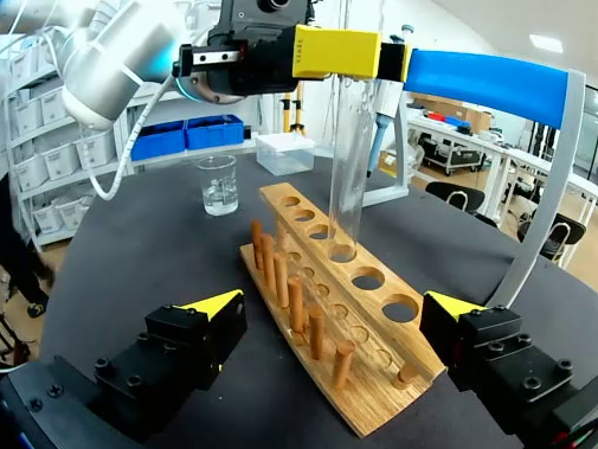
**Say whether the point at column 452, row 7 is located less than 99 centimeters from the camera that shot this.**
No

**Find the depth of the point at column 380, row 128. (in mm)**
It's about 300 millimeters away.

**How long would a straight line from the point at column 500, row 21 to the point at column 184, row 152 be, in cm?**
Looks like 470.3 centimeters.

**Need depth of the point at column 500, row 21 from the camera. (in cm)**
Estimated at 190.8 centimeters.

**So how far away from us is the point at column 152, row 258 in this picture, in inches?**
Somewhere near 11.5 inches.

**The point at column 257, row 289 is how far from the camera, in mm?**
Depth: 260 millimeters.

